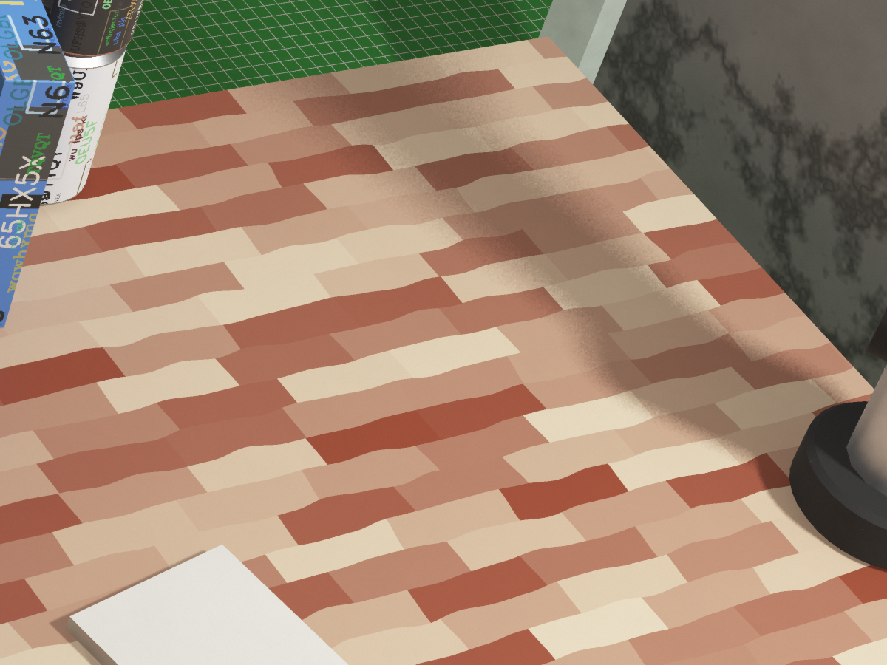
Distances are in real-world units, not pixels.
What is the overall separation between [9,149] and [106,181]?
0.221 m

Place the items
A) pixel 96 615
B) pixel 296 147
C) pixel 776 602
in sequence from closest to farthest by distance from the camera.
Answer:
pixel 96 615, pixel 776 602, pixel 296 147

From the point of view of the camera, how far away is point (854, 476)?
2.096 metres

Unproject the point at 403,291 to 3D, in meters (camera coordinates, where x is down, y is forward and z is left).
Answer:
(-0.024, 2.160, 0.024)

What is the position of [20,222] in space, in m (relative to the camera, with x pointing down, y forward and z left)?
(-0.060, 1.976, 0.230)

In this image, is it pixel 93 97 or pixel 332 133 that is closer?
pixel 93 97

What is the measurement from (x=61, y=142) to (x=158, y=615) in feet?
1.107

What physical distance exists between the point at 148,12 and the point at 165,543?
1673mm

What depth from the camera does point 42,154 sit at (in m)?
1.947

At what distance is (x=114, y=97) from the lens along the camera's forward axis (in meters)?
3.425

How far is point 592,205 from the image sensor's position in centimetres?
228.4

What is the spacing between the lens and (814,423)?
212.6cm

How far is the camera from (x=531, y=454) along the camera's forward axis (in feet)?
6.828

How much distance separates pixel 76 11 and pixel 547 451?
0.367 meters

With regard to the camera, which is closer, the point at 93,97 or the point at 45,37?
the point at 45,37

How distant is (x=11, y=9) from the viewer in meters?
1.952

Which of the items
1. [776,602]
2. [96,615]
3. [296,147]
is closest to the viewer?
[96,615]

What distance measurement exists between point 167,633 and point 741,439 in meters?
0.434

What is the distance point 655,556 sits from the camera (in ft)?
6.711

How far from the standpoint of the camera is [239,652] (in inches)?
73.83

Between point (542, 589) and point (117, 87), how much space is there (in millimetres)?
1534

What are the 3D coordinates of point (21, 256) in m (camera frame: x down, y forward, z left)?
(-0.042, 1.994, 0.232)

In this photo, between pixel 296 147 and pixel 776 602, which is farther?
pixel 296 147
